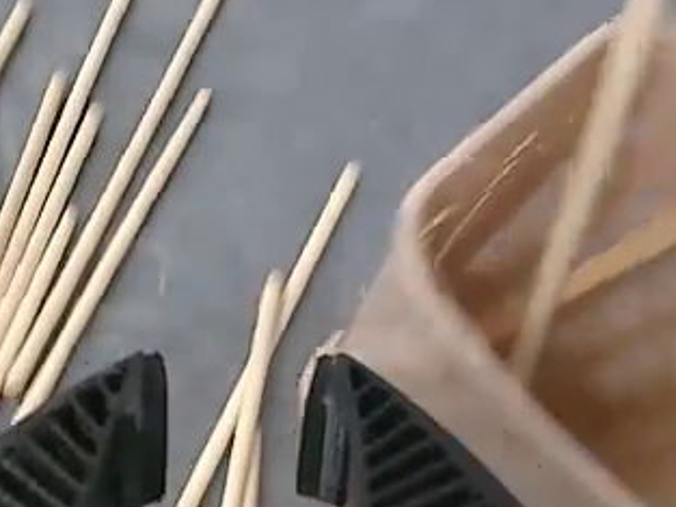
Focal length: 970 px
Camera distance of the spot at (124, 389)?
It's roughly 0.120 m from the lens.

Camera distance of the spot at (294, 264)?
It's roughly 0.323 m from the lens.

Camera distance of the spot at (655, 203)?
It's roughly 0.216 m from the lens.

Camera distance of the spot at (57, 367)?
It's roughly 0.301 m from the lens.

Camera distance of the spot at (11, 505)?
It's roughly 0.097 m from the lens.

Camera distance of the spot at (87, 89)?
It's roughly 0.333 m from the lens.

